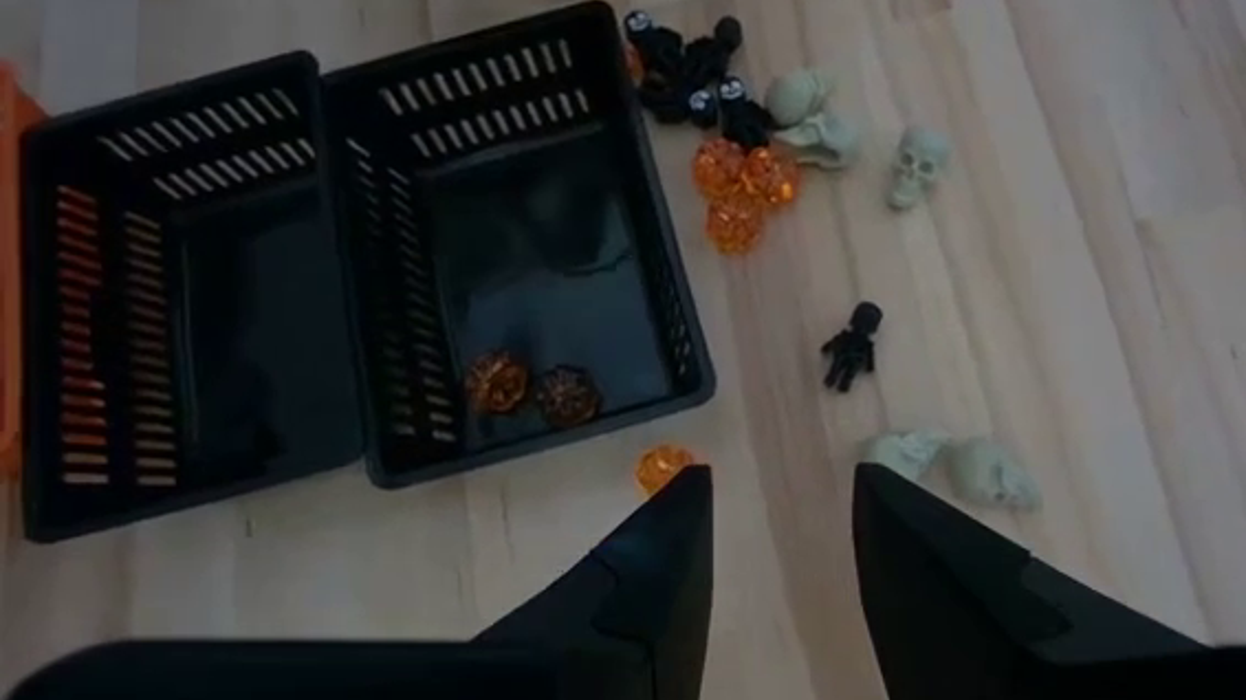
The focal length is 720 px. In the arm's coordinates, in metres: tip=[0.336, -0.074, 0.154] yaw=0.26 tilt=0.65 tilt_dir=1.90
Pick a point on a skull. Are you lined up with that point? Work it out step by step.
Skull: at (921, 152)
Spot straight below the gripper: (762, 552)
Gap right in the picture ≈ 0.066 m
Gap up in the picture ≈ 0.152 m
Picture right, in the arm's axes = (cos(yaw), sin(yaw)) = (cos(0.26), sin(0.26)) = (0.966, 0.257)
Picture up, in the arm's axes = (-sin(yaw), cos(yaw)) = (-0.257, 0.966)
Move = gap right · picture right + gap up · picture up = 0.066 · (0.966, 0.257) + 0.152 · (-0.257, 0.966) = (0.025, 0.164) m
Goal = tip + move = (0.336, -0.074) + (0.025, 0.164) = (0.361, 0.090) m
Length of the move = √(0.025² + 0.164²) = 0.166 m
Lined up (within 0.02 m)? 0.166 ≥ 0.02, so no
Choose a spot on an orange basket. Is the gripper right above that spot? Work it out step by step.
Orange basket: at (23, 113)
Spot straight below the gripper: (762, 552)
Gap right in the picture ≈ -0.267 m
Gap up in the picture ≈ 0.153 m
Picture right, in the arm's axes = (cos(yaw), sin(yaw)) = (cos(0.26), sin(0.26)) = (0.966, 0.257)
Picture up, in the arm's axes = (-sin(yaw), cos(yaw)) = (-0.257, 0.966)
Move = gap right · picture right + gap up · picture up = -0.267 · (0.966, 0.257) + 0.153 · (-0.257, 0.966) = (-0.297, 0.079) m
Goal = tip + move = (0.336, -0.074) + (-0.297, 0.079) = (0.039, 0.005) m
Length of the move = √((-0.297)² + 0.079²) = 0.307 m
Lined up (within 0.02 m)? 0.307 ≥ 0.02, so no
